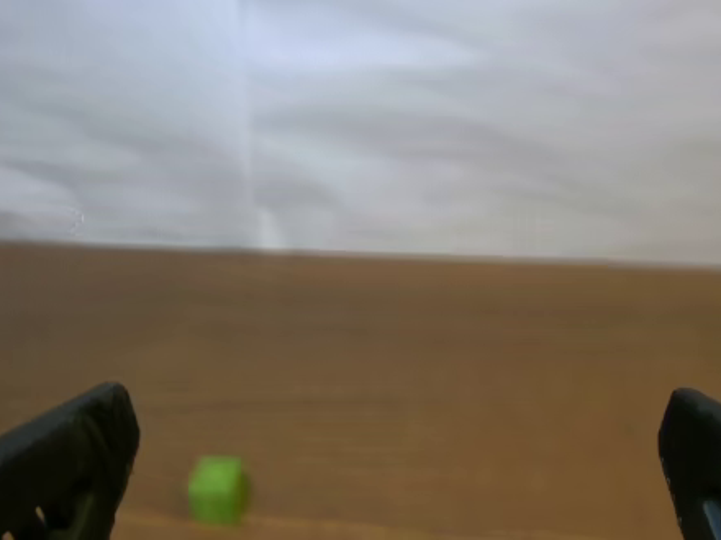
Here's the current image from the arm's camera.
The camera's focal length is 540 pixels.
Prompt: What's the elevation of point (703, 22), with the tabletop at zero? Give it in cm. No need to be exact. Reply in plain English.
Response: It's 26 centimetres up.

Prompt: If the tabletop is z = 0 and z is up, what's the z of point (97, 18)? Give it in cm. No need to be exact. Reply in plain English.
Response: Its height is 26 centimetres.

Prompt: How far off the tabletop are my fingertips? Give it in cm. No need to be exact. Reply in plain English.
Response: The tips are 21 centimetres up.

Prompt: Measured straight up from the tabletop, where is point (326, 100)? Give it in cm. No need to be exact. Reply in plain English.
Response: Its height is 17 centimetres.

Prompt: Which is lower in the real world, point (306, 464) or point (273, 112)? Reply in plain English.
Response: It's point (306, 464).

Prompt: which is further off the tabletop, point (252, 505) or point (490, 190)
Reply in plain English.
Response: It's point (490, 190).

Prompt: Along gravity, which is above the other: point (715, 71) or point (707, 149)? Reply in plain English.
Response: It's point (715, 71).

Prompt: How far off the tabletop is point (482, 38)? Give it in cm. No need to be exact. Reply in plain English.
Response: It's 24 centimetres up.

